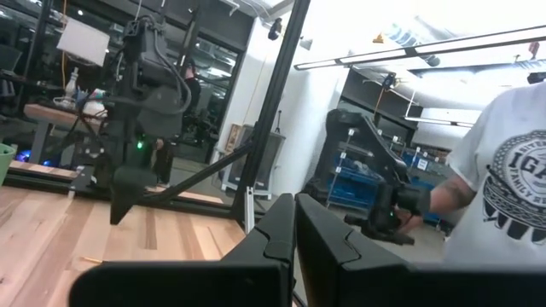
Find the depth of the spot at pixel (345,181). I need it in centimetres.
443.6 cm.
From where this photo was taken, how far away is the spot at pixel (384,71), in centimetres?
Approximately 462.4 cm.
Is the spot at pixel (68,217) at a shallower depth than the spot at pixel (169,196)? (Y/N)
Y.
Range to the spot at pixel (356,246), in centimetres?
I'd estimate 6.5 cm.
